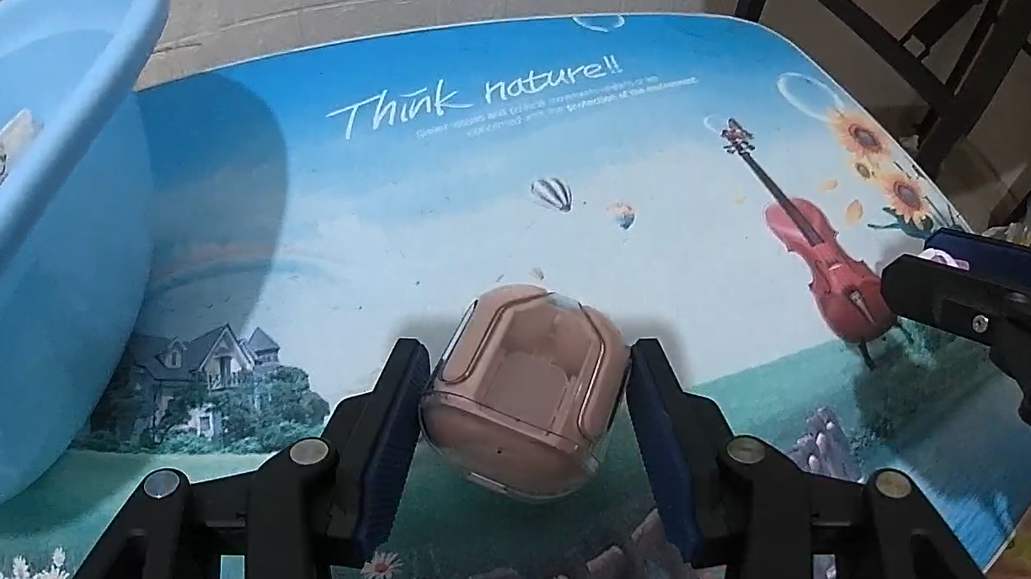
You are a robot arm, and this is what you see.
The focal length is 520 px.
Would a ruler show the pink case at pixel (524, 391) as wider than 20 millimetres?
yes

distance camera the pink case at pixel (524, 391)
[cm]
around 9.9 centimetres

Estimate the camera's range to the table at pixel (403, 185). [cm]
around 20.2 centimetres

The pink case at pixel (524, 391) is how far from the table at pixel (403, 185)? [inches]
around 4.9 inches

